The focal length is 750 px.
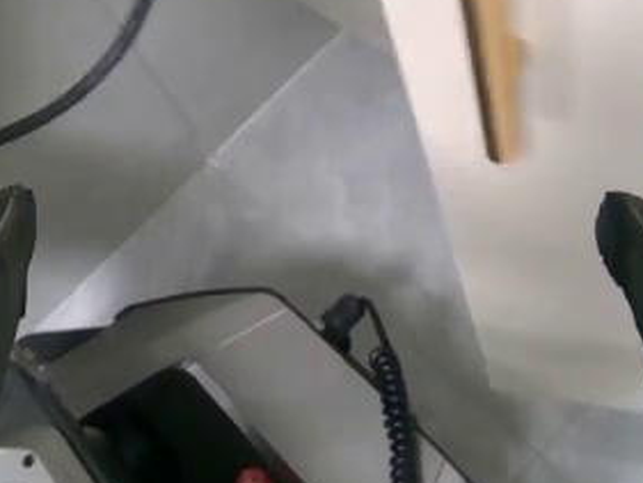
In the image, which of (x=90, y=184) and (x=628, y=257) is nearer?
(x=628, y=257)

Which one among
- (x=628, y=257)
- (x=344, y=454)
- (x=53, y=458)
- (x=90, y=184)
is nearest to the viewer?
(x=628, y=257)

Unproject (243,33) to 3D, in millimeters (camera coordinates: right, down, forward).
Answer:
(-96, -251, 887)

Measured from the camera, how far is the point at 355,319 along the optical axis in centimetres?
78.1

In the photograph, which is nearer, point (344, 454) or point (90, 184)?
point (344, 454)

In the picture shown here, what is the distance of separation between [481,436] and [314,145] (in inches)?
16.31

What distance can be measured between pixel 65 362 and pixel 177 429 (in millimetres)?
161

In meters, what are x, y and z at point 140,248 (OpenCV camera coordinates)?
(-0.249, 0.010, 1.000)

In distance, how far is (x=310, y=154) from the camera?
962 millimetres

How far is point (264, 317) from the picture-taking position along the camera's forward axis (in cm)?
75.6

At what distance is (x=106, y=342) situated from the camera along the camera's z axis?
0.777 m

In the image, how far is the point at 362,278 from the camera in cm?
87.8

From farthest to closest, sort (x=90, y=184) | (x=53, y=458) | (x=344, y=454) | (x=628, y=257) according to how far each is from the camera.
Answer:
(x=90, y=184), (x=344, y=454), (x=53, y=458), (x=628, y=257)

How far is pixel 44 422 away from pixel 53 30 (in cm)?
40.5

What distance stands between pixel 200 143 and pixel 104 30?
224mm

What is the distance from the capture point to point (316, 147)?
962 mm

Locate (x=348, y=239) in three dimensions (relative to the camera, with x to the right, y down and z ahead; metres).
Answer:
(0.030, -0.002, 0.902)

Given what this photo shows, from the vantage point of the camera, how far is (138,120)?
2.860ft

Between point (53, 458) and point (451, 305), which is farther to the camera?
point (451, 305)

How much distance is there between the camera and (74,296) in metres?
0.993

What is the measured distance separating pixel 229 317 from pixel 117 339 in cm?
12.6

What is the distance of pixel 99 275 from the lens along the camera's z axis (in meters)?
1.005

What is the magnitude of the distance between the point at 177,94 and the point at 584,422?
0.571 meters
